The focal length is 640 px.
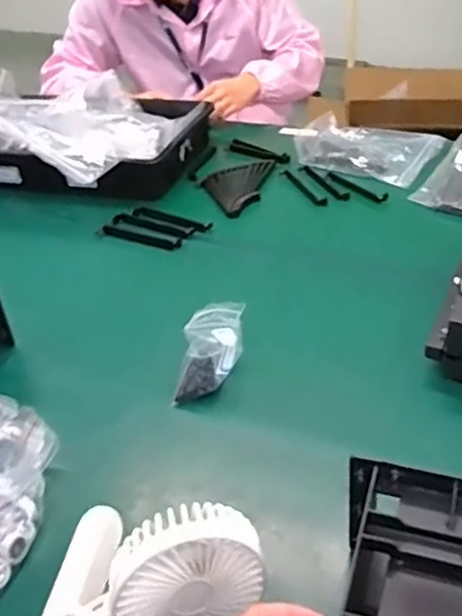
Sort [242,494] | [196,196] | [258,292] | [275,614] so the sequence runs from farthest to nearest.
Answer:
[196,196] > [258,292] > [242,494] > [275,614]

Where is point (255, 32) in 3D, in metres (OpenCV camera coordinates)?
(0.067, -0.721, 1.591)

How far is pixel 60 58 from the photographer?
1.667 m

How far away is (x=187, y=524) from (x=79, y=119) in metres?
0.924

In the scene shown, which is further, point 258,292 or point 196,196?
point 196,196

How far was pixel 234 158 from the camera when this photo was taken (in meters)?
1.300

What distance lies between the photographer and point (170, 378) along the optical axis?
770mm

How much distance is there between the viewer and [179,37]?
64.21 inches

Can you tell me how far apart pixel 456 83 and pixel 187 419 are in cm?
244.5

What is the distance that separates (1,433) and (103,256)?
36.7 centimetres

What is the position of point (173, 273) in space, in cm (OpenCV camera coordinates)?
(-7.6, -5.6, 93.9)

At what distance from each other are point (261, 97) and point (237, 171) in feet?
1.261

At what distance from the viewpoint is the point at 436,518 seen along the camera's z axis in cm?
45.3

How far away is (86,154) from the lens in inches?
42.07

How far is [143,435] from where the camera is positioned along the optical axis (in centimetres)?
69.3

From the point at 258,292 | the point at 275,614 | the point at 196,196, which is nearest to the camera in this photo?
the point at 275,614

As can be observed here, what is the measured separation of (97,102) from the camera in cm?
132.6

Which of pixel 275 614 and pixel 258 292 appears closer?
pixel 275 614

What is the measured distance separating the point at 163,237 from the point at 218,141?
0.422 meters

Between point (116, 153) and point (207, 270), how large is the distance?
28.5cm

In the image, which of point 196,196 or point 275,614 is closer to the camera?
point 275,614

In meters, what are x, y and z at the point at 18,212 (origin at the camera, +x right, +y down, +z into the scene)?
(-0.360, -0.176, 1.169)

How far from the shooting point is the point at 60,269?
3.154 ft
